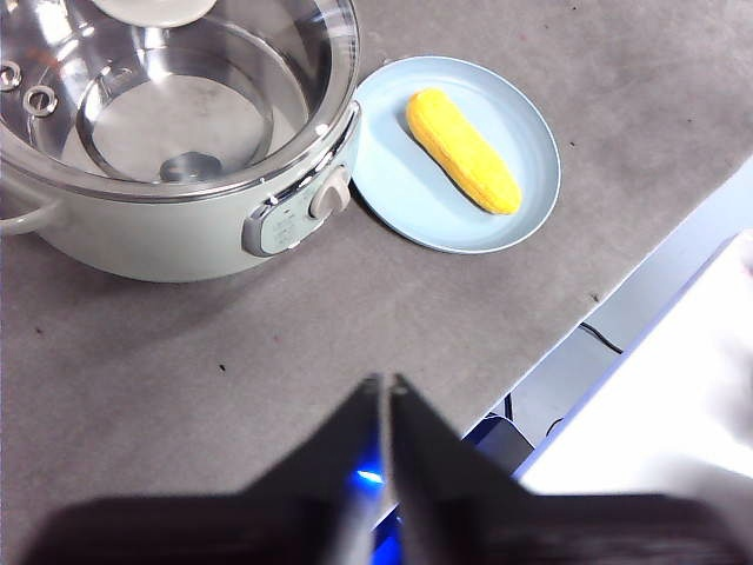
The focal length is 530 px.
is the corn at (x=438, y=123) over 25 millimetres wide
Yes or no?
yes
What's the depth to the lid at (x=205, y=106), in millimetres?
419 millimetres
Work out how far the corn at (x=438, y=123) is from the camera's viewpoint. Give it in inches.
18.1 inches
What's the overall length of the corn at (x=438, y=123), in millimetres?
135 millimetres
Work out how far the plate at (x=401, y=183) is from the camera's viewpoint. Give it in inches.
18.2 inches
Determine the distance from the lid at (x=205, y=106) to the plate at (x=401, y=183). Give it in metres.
0.169 metres
